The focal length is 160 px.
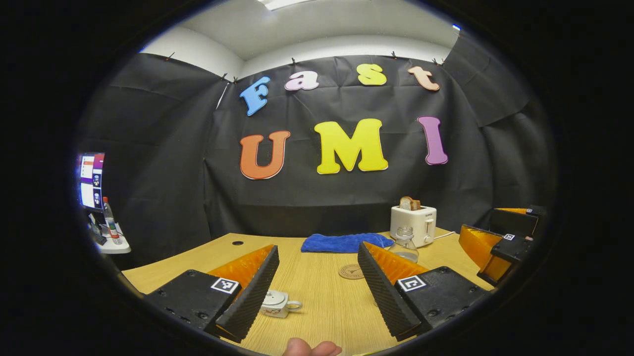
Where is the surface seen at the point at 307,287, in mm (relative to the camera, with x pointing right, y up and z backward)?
(-23, -283, -297)

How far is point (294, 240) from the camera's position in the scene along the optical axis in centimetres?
66.5

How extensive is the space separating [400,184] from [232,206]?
87.6 cm

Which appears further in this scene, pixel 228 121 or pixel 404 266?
pixel 228 121

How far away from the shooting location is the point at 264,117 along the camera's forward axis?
83.1cm

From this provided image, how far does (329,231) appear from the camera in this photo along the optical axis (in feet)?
2.261

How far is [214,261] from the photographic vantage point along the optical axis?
38.1 centimetres

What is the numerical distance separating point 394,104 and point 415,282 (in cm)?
91.7

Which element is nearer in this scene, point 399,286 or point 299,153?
point 399,286

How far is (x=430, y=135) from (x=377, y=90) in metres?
0.407

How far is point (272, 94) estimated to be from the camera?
33.03 inches

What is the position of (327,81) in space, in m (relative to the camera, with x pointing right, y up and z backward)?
(0.059, 0.696, -0.772)

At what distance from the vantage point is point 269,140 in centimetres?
80.4

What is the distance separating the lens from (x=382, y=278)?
3.23 inches

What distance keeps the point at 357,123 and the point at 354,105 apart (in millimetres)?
135

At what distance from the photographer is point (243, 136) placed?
0.837 meters

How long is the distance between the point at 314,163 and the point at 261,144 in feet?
1.095

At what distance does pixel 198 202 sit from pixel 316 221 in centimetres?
69.4

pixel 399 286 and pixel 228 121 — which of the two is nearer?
pixel 399 286

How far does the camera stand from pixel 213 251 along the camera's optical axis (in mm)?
454

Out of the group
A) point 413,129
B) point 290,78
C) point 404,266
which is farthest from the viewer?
point 290,78

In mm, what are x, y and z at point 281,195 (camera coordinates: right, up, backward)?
(-170, -67, -734)

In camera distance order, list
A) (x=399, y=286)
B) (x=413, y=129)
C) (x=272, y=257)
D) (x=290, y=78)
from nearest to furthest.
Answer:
(x=399, y=286)
(x=272, y=257)
(x=413, y=129)
(x=290, y=78)
